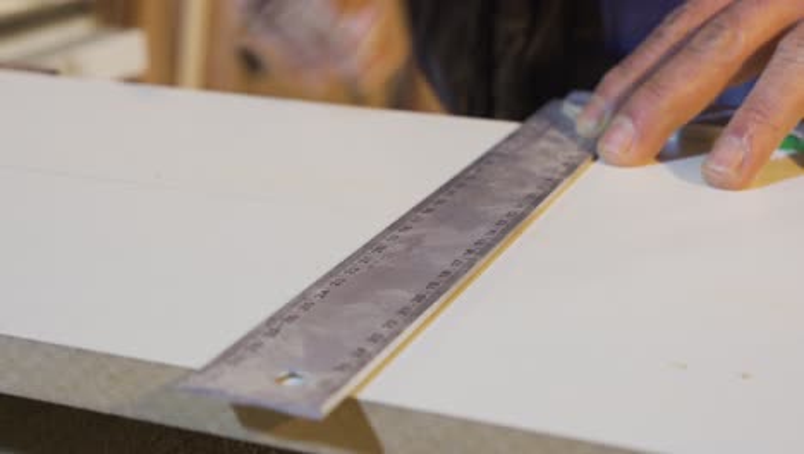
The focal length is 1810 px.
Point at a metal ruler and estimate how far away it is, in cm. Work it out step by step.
Location: (395, 277)
Edge pixels: (231, 401), (574, 133)
Size in the image = sqrt((574 - 231)^2 + (401 - 133)^2) = 435 px
Actual size ≈ 18.0 cm
Depth = focal length * actual size / size in the image = 1810 * 18.0 / 435 = 74.9 cm
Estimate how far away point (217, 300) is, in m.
0.74
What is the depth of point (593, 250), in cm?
80.7
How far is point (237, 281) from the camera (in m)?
0.76
